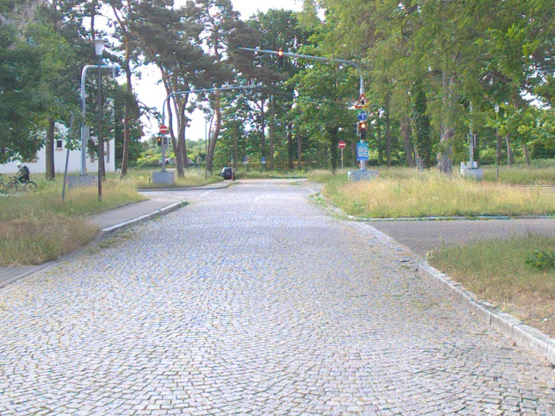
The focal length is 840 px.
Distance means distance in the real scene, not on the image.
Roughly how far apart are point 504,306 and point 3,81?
11.6 metres

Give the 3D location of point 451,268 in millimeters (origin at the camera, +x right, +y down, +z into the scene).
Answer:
(2366, 781, 11466)

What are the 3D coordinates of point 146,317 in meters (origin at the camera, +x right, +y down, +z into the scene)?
(-1.35, 1.07, 8.78)

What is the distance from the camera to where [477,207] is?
79.9ft

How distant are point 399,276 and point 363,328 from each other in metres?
3.84

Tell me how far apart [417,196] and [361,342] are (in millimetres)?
18729

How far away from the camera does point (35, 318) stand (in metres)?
8.91

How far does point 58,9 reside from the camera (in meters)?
59.8

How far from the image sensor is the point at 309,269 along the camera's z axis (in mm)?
12441

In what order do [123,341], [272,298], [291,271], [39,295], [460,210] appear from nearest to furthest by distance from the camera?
[123,341] < [272,298] < [39,295] < [291,271] < [460,210]

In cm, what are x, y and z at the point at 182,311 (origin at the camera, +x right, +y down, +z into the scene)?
(-99, 103, 893)

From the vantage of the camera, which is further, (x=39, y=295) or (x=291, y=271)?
(x=291, y=271)

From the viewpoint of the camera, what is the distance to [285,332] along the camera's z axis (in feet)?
25.5

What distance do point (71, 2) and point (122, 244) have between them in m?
44.1

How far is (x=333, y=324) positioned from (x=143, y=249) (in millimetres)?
8451

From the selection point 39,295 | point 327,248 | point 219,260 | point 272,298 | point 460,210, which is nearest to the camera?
point 272,298

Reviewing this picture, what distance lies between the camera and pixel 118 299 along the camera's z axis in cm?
995

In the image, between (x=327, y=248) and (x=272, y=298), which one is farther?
(x=327, y=248)

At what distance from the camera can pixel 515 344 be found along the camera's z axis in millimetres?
7628

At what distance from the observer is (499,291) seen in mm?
9400

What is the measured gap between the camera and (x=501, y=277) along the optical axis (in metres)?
9.99

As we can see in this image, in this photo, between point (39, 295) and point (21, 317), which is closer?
point (21, 317)

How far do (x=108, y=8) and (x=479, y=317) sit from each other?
52097 millimetres
